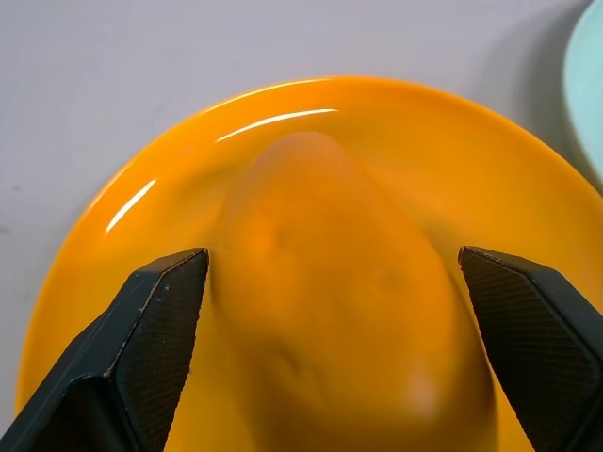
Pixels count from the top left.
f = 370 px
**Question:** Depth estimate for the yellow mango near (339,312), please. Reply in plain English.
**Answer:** The yellow mango near (339,312) sits about 2.9 inches away.

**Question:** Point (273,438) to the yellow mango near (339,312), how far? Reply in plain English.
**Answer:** About 1.2 inches, straight-line.

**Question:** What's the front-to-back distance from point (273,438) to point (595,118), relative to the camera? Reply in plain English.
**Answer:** 2.3 inches, approximately.

